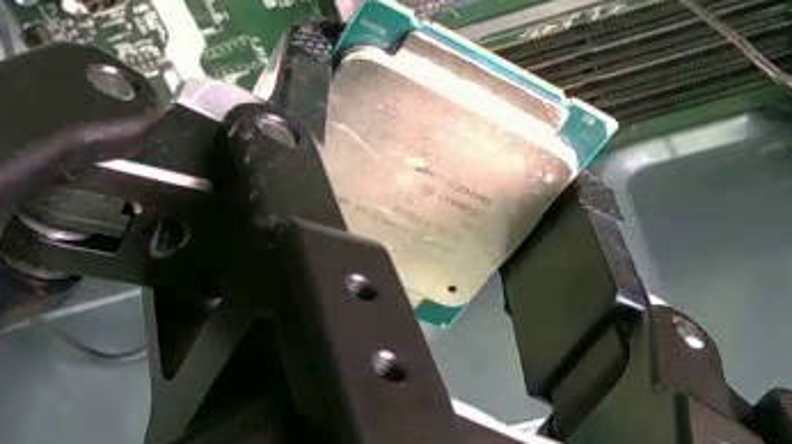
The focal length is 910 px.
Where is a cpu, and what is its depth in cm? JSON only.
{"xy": [445, 161], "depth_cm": 14.8}
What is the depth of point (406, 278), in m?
0.159
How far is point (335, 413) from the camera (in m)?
0.074
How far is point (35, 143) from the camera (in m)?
0.092
